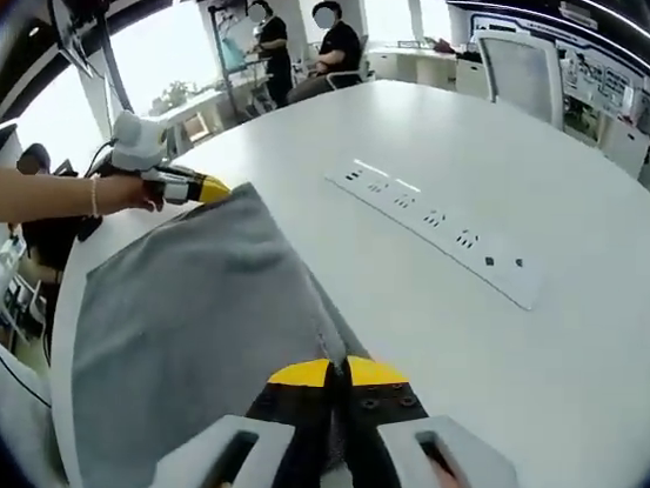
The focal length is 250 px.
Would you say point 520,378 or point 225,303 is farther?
point 225,303

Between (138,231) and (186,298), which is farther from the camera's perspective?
(138,231)

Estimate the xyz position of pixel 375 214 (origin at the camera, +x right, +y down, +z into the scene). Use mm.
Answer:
(53, -31, 258)

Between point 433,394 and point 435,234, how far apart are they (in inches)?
5.82

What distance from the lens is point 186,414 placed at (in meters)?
0.130

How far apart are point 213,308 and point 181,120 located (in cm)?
207.1

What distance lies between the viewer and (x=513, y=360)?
0.127 meters

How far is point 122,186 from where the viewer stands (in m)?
0.239

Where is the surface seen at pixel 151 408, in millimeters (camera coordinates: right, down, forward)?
(-141, 131, 129)

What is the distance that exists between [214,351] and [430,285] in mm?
180

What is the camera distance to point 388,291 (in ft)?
0.631

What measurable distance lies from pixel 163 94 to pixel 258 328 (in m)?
3.309

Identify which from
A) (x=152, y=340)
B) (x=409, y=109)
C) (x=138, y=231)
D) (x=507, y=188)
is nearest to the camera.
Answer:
(x=152, y=340)

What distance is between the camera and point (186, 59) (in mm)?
2616

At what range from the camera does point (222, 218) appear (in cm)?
28.4

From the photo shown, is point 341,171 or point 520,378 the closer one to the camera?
point 520,378

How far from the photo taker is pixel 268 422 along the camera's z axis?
0.060 m

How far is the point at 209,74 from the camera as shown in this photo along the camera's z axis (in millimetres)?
3097

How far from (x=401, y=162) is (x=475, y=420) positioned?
12.37 inches

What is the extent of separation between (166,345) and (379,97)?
2.360 feet

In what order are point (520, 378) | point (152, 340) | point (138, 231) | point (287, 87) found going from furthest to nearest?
point (287, 87) → point (138, 231) → point (152, 340) → point (520, 378)

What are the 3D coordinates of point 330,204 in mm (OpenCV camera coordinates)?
(7, -46, 284)

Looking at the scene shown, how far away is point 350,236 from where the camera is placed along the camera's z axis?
242 mm
